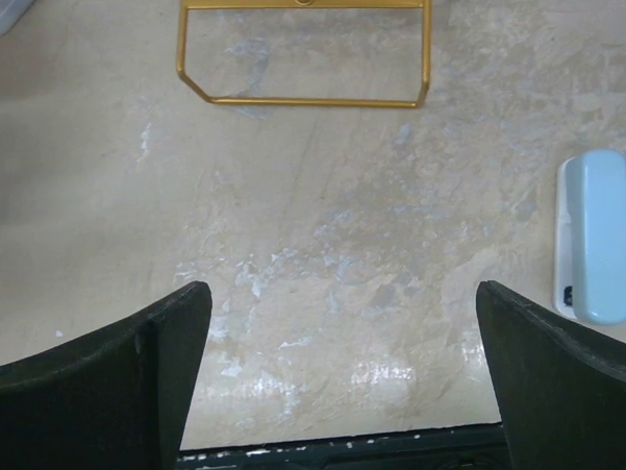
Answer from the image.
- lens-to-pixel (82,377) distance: 81 mm
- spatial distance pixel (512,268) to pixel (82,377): 280 mm
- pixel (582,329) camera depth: 95 mm
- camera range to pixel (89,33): 351 mm
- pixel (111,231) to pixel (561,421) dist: 332 mm
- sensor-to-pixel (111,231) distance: 349 mm
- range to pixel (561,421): 88 mm
